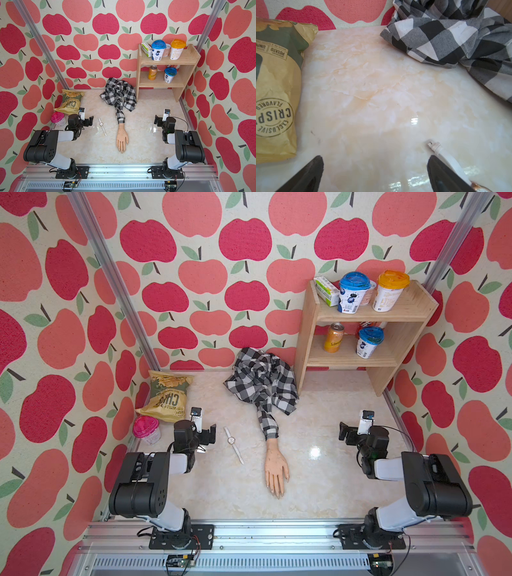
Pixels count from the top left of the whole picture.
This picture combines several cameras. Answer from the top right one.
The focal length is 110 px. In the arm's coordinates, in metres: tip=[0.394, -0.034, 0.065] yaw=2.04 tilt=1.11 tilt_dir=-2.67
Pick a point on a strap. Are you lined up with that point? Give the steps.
Strap: at (448, 160)
Where the gripper would land, going straight down: (377, 168)
Error right in the picture ≈ 0.091 m
Error up in the picture ≈ 0.009 m
Picture right, in the arm's axes = (cos(yaw), sin(yaw)) = (cos(2.04), sin(2.04)) = (-0.452, 0.892)
Picture up, in the arm's axes = (-sin(yaw), cos(yaw)) = (-0.892, -0.452)
Move = error right * picture right + error up * picture up = 0.091 * (-0.452, 0.892) + 0.009 * (-0.892, -0.452) = (-0.049, 0.077) m
Target = tip + move = (0.394, -0.034) + (-0.049, 0.077) = (0.345, 0.043) m
Length of the move = sqrt((-0.049)^2 + 0.077^2) = 0.091 m
Lined up (within 0.02 m)? 0.091 >= 0.02, so no
